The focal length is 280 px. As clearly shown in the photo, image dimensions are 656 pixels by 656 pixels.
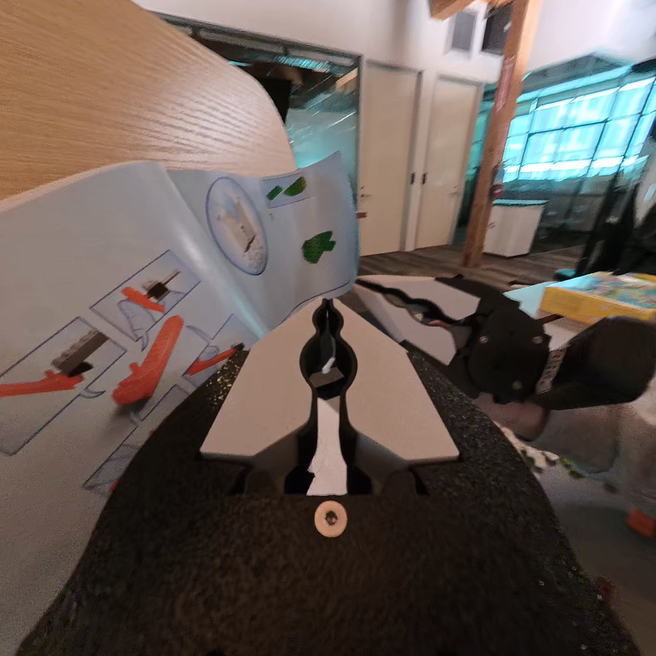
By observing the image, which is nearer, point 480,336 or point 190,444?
point 190,444

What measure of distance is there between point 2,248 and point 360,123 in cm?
442.7

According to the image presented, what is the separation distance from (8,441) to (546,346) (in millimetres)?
301

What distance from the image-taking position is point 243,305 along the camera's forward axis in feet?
0.614

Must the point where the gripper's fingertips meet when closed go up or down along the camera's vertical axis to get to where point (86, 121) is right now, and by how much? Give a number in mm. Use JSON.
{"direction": "up", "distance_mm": 75}

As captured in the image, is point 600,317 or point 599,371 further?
point 600,317

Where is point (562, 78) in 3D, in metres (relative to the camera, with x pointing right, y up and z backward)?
(3.259, 3.468, -3.830)

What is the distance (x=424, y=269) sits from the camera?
3773 mm

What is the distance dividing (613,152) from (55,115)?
647.0 centimetres

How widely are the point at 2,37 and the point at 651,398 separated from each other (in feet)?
1.468

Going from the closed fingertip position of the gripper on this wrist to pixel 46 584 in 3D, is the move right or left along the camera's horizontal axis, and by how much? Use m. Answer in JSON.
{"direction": "left", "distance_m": 0.091}

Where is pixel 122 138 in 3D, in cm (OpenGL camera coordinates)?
(-10.0, 9.2, -13.4)

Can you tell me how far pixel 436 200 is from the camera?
473.0cm

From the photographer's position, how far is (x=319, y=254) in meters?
0.252

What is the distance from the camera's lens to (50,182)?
10.5 centimetres

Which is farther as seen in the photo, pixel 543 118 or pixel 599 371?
pixel 543 118

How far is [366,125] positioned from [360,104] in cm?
26.7

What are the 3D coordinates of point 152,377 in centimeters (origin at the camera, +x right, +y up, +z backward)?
(-7.8, -2.2, -12.3)

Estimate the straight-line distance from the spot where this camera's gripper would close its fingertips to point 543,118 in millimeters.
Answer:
6683

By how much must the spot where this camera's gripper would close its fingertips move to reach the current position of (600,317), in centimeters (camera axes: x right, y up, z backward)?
(59.9, 0.8, -45.2)

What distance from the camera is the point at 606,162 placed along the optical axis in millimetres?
4193

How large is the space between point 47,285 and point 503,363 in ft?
0.875

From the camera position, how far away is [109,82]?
0.432ft

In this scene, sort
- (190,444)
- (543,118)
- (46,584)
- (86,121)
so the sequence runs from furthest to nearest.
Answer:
1. (543,118)
2. (86,121)
3. (46,584)
4. (190,444)

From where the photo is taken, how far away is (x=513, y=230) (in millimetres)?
4055

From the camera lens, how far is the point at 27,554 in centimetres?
8.5

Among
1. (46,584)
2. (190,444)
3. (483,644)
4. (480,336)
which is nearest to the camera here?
(483,644)
